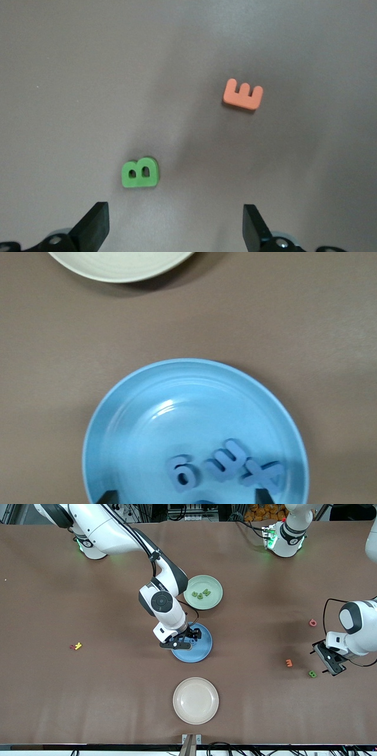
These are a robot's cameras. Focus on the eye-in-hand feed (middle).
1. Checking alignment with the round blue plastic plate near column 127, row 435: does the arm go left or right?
left
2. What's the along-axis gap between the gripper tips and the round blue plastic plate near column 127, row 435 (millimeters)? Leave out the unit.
71
